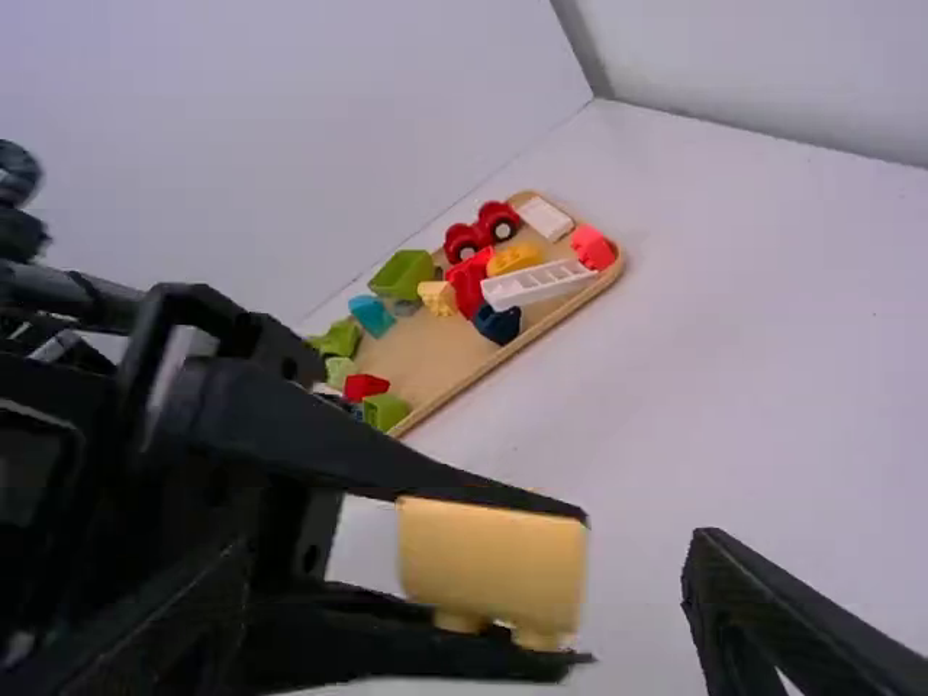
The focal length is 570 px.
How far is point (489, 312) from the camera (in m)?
0.52
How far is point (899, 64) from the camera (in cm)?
39.5
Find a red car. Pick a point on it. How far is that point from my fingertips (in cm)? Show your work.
Where the fingertips would meet: at (469, 563), depth ≈ 9.5 cm
Red car: at (498, 224), depth ≈ 65.0 cm
Ahead = object depth − fingertip depth = 65.0 − 9.5 = 55.5 cm
Right of the fingertips ≈ 3.6 cm
Down from the fingertips ≈ -18.4 cm
Straight-line distance = √(ahead² + right² + down²) = √(55.5² + 3.6² + (-18.4)²) = 58.6 cm
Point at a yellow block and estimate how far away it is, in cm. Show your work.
Pixel: (482, 564)
Edge pixels: (399, 563), (583, 588)
Size in the image = √((583 − 399)² + (588 − 563)²) = 186 px
True size ≈ 3.3 cm
Distance from the camera = focal length × true size / size in the image = 570 × 3.3 / 186 = 10.1 cm
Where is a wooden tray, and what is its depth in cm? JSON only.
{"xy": [429, 355], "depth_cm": 58.0}
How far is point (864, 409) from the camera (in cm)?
30.4
